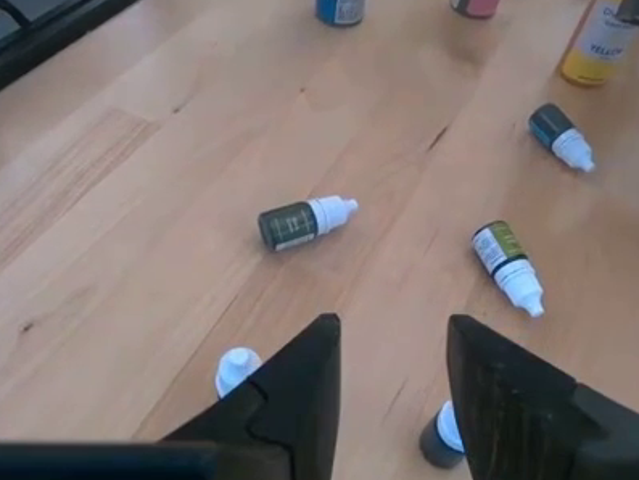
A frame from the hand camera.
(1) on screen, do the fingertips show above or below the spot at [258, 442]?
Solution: Above.
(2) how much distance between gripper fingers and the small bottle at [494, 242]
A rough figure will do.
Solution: 6 inches.
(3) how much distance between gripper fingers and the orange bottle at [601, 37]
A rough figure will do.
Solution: 12 inches.
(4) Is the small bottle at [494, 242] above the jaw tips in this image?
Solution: Yes.
